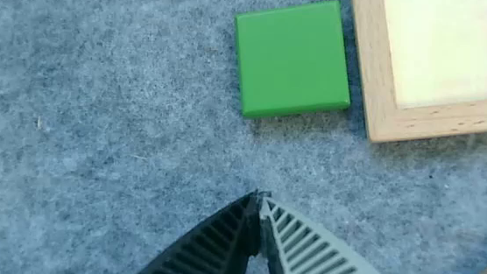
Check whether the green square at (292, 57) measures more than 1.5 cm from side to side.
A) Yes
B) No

A)

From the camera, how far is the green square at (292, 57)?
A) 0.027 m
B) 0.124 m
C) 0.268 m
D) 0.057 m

B)

